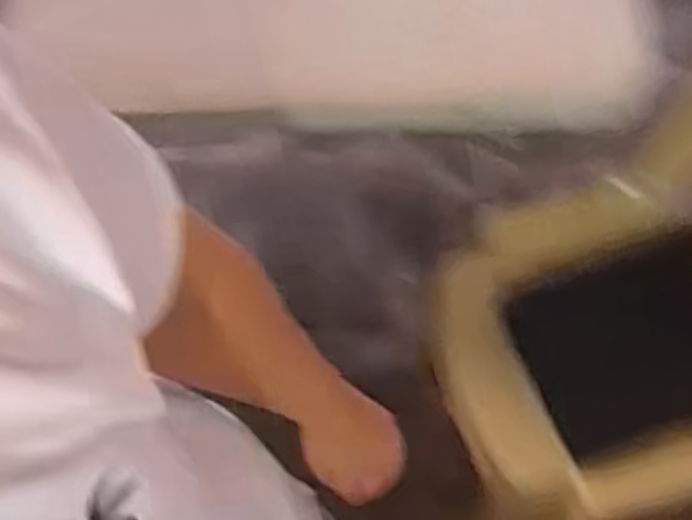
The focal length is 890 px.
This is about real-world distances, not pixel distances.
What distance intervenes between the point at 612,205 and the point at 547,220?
8.2cm

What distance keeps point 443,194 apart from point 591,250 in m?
0.522

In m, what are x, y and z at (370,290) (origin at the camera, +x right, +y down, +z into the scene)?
(0.044, 0.057, 1.569)

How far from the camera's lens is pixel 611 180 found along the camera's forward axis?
1111 mm

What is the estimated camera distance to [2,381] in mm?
212

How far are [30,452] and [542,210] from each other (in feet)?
3.219

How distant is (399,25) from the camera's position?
111.6 cm

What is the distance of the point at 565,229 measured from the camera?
1.122 m

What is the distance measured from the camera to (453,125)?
2.764ft

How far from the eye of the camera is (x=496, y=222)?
112.9cm

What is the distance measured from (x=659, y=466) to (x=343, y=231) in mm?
768

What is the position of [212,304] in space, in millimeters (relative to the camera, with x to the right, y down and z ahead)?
(-68, 23, 450)

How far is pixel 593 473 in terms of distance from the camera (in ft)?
3.313

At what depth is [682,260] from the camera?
1.073 metres

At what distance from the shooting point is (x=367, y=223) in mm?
1614

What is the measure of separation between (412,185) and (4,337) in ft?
4.691

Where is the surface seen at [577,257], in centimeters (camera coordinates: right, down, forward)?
(29.1, -0.2, 111.3)
